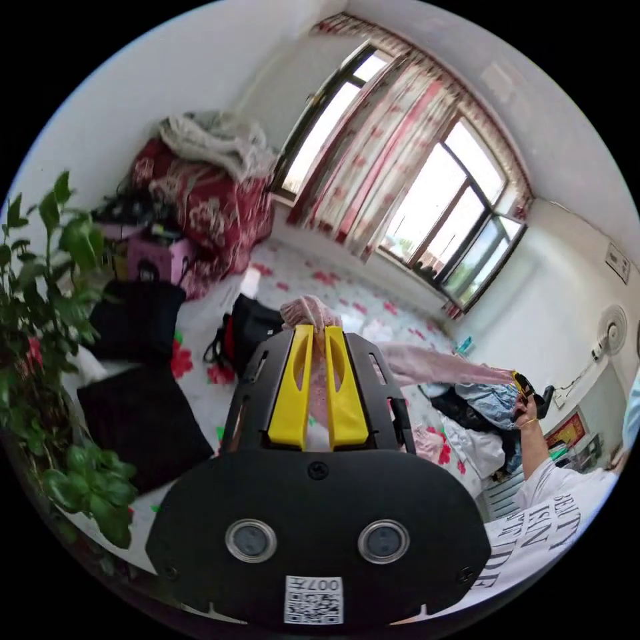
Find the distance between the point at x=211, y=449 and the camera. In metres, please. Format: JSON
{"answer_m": 0.30}
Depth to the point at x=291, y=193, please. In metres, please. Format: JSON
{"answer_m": 1.35}
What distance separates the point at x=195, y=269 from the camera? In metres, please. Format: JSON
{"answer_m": 0.62}
